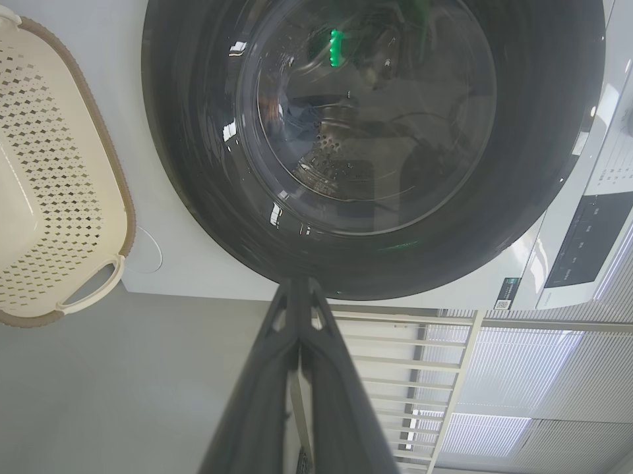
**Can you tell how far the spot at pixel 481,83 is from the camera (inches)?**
Looks like 13.0 inches.

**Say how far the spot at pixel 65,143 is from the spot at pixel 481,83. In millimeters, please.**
484 millimeters

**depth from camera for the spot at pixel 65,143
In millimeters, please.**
Somewhere near 376 millimeters.

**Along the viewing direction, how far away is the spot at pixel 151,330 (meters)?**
The depth is 0.692 meters.

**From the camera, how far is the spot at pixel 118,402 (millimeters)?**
581 millimeters from the camera.

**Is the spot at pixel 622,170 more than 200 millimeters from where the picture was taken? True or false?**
true

